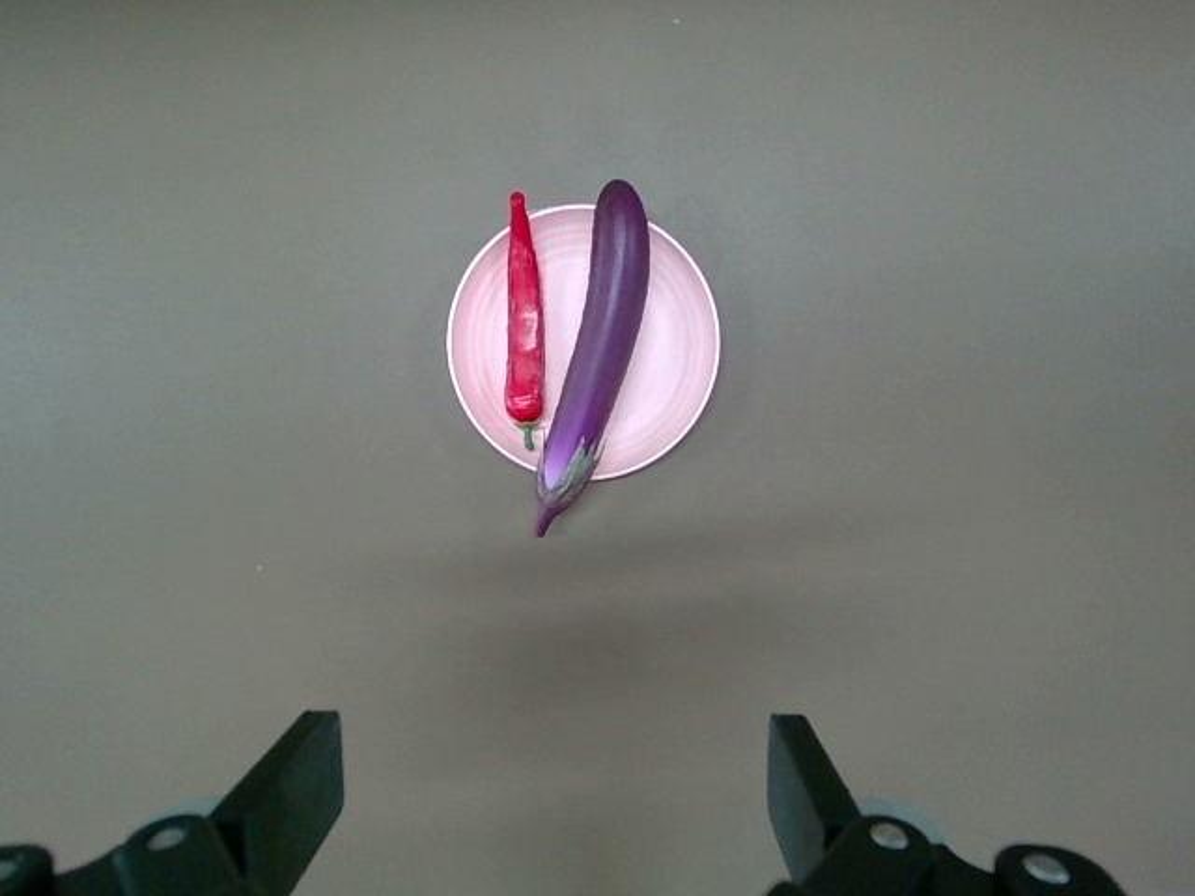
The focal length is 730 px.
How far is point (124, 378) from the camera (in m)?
0.557
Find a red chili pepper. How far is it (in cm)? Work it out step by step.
Location: (525, 307)
Edges: (523, 430), (528, 221)
Span in pixels = √((528 − 523)² + (430 − 221)²) = 209 px
True span ≈ 14.8 cm
Depth = focal length × true span ÷ span in pixels = 730 × 14.8 ÷ 209 = 51.7 cm
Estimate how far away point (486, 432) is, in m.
0.535
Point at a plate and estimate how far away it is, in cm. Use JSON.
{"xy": [674, 363], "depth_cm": 53.4}
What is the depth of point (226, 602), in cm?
57.5
